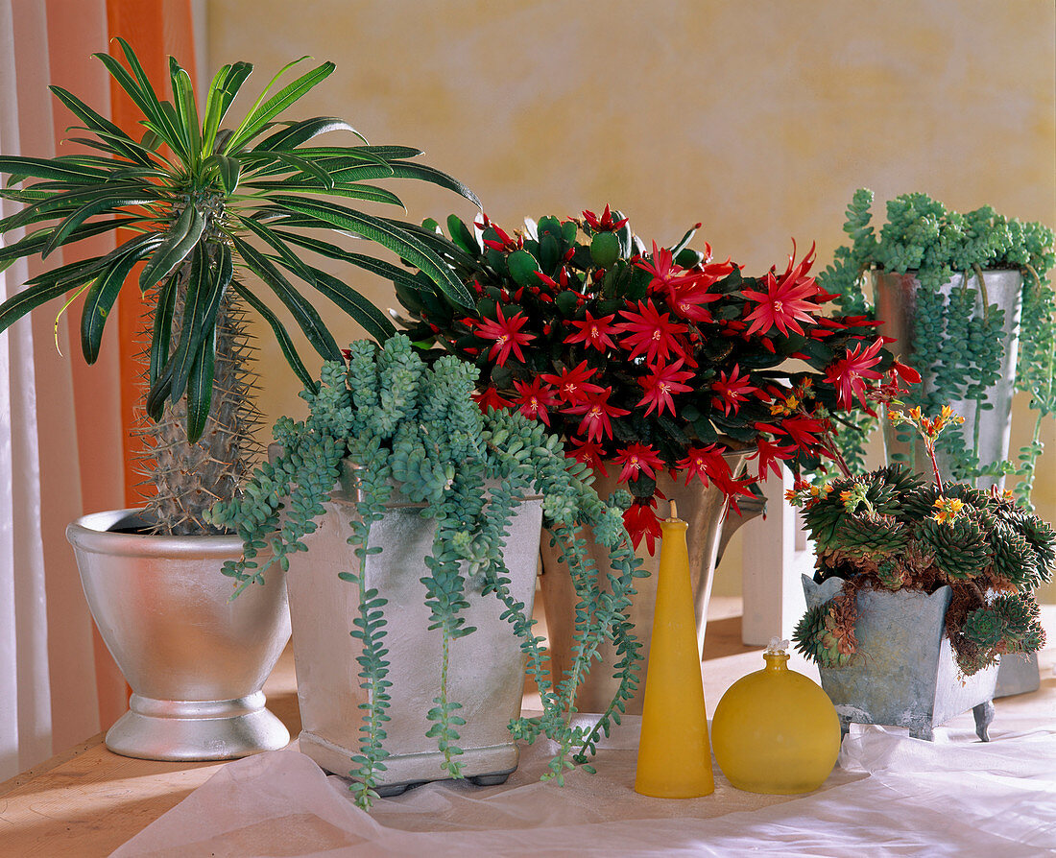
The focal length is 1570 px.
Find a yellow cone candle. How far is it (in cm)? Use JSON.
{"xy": [675, 685], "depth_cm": 116.8}
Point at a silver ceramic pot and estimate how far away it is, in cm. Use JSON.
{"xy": [408, 646], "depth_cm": 114.0}
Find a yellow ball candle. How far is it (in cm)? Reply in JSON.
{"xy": [775, 730], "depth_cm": 116.0}
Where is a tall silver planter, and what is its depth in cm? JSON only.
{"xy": [988, 419], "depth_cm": 148.0}
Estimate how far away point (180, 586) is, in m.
1.220
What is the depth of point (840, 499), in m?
1.268
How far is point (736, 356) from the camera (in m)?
1.270
